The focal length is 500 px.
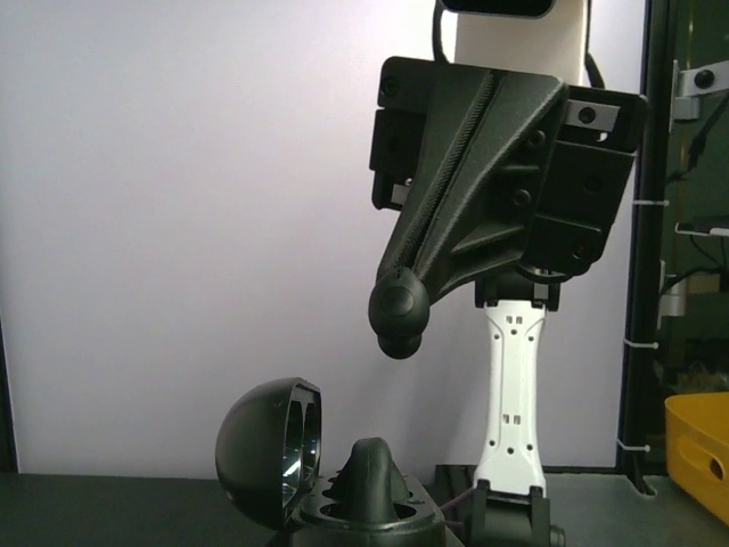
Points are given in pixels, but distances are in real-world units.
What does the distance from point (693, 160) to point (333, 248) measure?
509mm

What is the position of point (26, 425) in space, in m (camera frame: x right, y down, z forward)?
(-0.553, 0.249, 0.802)

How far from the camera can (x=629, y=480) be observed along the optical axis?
0.729 metres

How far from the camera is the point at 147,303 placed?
76.4cm

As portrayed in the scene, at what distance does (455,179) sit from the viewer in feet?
0.487

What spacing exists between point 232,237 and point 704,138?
0.672m

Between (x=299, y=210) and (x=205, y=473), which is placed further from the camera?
(x=205, y=473)

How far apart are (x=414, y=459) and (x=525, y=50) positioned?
0.701 m

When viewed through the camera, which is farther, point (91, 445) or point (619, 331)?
point (91, 445)

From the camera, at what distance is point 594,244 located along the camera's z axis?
7.14 inches

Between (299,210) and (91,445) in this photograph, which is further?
(91,445)

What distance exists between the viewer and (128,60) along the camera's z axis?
0.720 metres

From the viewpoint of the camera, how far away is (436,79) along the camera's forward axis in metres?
0.172

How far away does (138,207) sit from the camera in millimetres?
747

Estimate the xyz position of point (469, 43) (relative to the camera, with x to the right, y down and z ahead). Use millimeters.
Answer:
(38, -82, 177)

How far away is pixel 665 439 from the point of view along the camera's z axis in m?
0.736

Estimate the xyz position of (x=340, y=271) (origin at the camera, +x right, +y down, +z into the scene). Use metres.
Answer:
(-0.037, -0.002, 0.741)

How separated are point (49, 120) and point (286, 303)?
450mm

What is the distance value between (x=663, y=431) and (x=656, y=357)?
116mm

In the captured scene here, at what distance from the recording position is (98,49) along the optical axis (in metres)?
0.721

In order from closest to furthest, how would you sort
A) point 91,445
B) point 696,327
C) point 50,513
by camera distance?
point 50,513 < point 696,327 < point 91,445

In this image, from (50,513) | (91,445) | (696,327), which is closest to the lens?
(50,513)

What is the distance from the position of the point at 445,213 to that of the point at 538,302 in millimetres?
404
